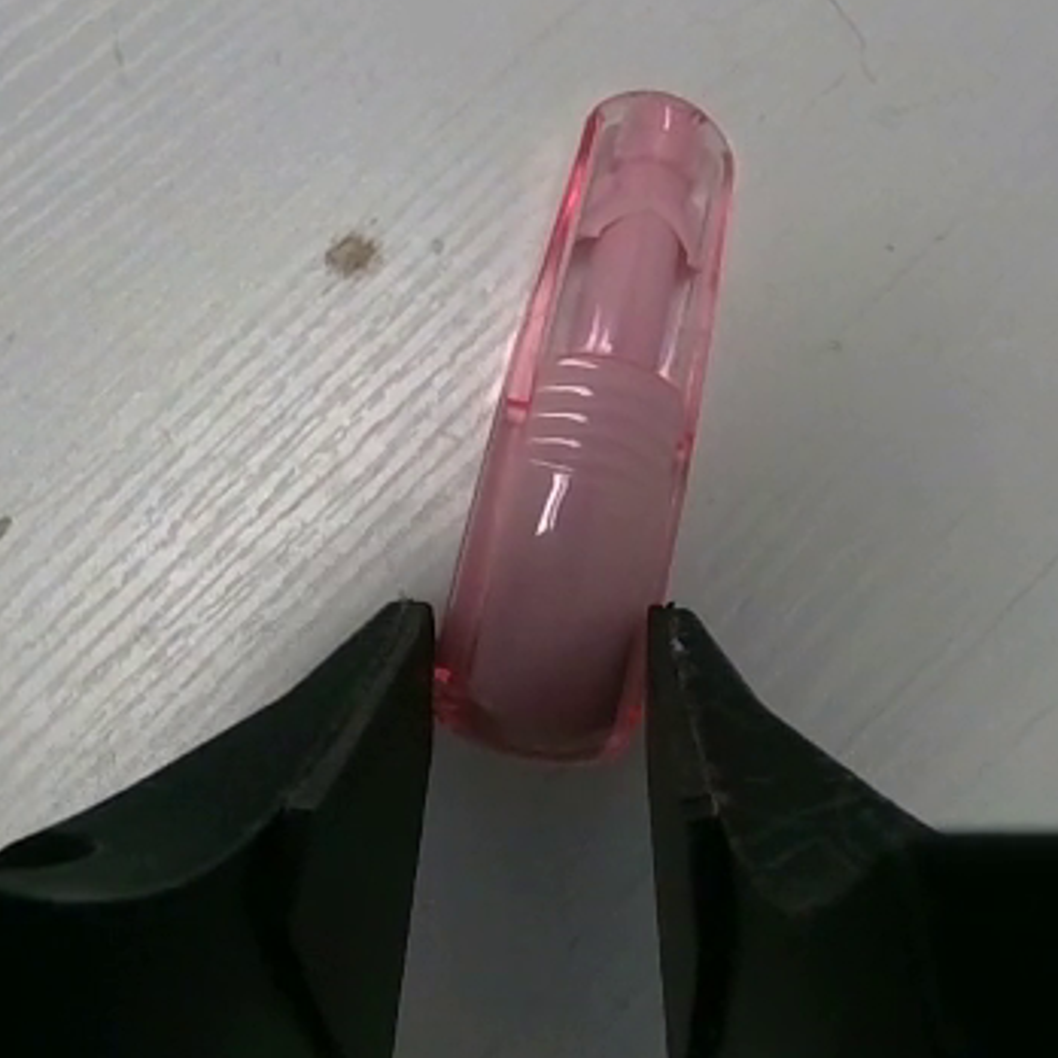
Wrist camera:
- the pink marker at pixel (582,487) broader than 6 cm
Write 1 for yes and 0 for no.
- 0
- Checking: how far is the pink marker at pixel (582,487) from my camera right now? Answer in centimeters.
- 14.8 cm
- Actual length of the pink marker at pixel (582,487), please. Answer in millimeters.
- 86 mm
